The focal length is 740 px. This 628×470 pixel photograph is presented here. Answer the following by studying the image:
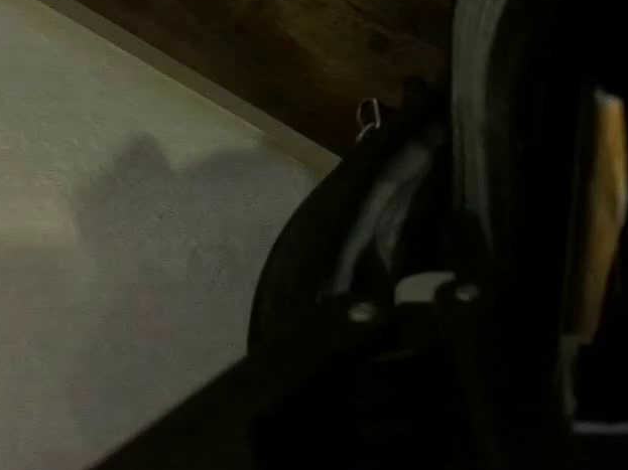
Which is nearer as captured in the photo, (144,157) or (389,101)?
(144,157)

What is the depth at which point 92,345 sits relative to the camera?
0.342m

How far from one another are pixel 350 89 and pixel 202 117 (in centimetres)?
10.9

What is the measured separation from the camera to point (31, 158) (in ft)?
1.382

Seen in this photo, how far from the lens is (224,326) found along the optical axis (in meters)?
0.390

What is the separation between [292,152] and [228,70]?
0.074 m

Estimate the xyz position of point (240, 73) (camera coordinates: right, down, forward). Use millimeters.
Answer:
(-52, -115, 529)

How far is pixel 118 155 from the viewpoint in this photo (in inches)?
18.10

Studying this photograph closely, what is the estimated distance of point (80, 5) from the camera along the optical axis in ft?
1.760

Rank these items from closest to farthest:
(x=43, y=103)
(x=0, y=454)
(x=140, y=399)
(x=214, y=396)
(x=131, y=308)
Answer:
(x=214, y=396), (x=0, y=454), (x=140, y=399), (x=131, y=308), (x=43, y=103)

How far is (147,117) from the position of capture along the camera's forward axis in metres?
0.506

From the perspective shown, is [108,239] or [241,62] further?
[241,62]

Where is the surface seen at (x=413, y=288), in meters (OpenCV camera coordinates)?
(0.019, 0.010, 0.140)

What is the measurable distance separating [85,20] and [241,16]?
0.118m

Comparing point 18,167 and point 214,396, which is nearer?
point 214,396

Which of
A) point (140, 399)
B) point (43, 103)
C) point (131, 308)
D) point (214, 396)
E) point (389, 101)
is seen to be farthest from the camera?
point (389, 101)

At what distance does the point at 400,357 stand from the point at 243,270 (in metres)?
0.315

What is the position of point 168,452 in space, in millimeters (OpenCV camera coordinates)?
(-17, 26, 92)

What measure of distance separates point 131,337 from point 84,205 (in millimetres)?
93

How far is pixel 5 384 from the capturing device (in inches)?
12.13

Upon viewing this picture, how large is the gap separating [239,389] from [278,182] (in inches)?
16.43

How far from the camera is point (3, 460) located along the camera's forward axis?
0.285 m

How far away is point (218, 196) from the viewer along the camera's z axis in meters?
0.474
